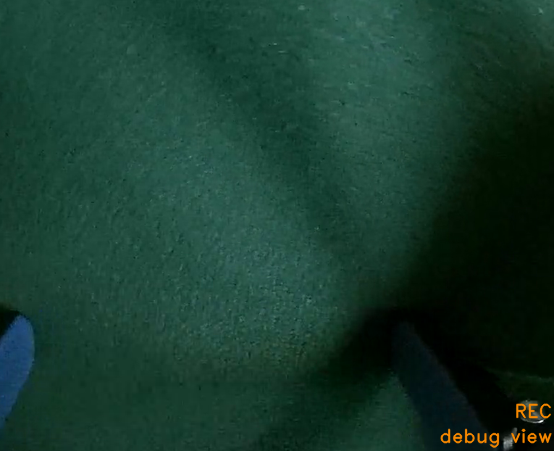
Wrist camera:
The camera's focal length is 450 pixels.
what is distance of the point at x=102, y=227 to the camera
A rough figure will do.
111 mm.
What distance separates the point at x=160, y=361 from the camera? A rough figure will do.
The point at x=160, y=361 sits about 116 mm away.
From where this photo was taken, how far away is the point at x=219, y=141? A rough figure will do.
About 108 mm.
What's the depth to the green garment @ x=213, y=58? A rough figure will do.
I'd estimate 106 mm.
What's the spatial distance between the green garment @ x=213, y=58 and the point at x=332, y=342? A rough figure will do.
I'd say 79 mm.
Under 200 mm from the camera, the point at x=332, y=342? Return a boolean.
True
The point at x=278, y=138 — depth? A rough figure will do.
It's about 108 mm away.
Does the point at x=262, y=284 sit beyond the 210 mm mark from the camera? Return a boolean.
False
